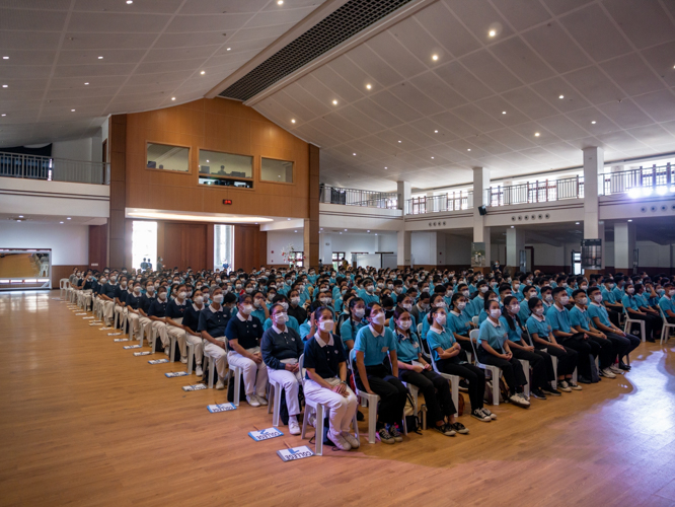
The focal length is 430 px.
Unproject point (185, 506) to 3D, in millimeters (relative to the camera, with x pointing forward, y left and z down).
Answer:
(3039, 1075, 1795)

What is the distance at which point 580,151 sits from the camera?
58.3 feet

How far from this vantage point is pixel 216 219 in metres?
22.9

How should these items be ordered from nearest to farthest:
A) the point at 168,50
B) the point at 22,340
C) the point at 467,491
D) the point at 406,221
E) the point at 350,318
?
the point at 467,491
the point at 350,318
the point at 22,340
the point at 168,50
the point at 406,221

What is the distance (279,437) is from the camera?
4277mm

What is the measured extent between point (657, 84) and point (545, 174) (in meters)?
9.95

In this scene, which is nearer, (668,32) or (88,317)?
(668,32)

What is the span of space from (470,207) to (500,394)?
63.7 ft

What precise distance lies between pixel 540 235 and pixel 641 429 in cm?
2141

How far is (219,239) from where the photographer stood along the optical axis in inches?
957

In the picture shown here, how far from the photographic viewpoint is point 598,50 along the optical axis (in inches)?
447

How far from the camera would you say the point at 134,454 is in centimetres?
384

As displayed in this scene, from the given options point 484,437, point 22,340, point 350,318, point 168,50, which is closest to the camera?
point 484,437

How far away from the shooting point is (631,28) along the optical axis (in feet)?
34.4

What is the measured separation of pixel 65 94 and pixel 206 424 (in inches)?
486

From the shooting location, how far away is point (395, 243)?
30938mm

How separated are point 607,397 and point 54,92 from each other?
14696mm

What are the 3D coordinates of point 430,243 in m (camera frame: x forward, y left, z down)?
(25.75, -5.58, -0.58)

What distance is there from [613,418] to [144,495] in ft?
15.7

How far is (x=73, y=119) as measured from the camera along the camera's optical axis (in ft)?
53.2

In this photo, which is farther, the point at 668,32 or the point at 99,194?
the point at 99,194

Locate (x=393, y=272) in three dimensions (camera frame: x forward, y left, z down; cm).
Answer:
(1583, -208, 69)

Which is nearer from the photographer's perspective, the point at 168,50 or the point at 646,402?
the point at 646,402
